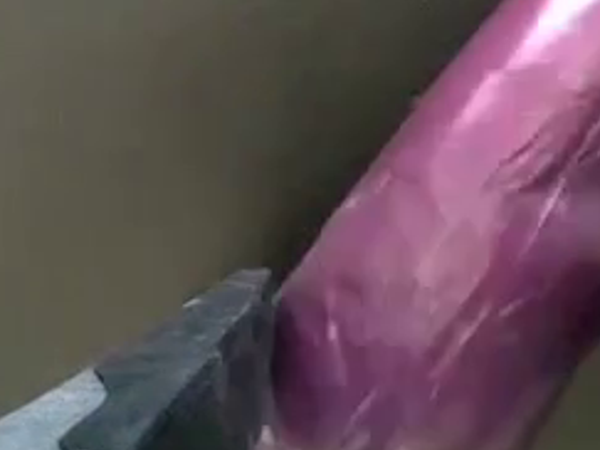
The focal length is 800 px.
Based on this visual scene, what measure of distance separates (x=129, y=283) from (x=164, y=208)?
17 mm

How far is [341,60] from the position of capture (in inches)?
5.19

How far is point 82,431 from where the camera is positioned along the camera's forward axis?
0.065m

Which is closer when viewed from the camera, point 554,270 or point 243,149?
point 554,270

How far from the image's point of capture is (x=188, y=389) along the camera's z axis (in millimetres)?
76

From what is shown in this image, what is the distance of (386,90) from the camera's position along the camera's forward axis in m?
0.134

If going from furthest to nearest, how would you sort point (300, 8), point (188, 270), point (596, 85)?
point (188, 270) → point (300, 8) → point (596, 85)

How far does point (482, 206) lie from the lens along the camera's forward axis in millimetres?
94

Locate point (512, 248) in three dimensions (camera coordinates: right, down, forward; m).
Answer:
(0.025, 0.003, 0.093)

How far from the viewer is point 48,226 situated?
148 mm

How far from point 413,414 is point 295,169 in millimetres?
56

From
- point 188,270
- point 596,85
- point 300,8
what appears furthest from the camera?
point 188,270

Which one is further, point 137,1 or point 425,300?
point 137,1

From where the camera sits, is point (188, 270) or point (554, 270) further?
point (188, 270)

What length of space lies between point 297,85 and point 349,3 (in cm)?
1.6

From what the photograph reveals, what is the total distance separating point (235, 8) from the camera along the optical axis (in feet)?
0.429

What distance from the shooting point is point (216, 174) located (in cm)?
14.2

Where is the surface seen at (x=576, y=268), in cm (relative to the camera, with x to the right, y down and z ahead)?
(3.3, 0.5, 9.5)

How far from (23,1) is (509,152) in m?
0.087

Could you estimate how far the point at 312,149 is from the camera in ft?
0.455

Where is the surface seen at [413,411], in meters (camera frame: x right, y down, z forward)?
(0.014, 0.022, 0.098)
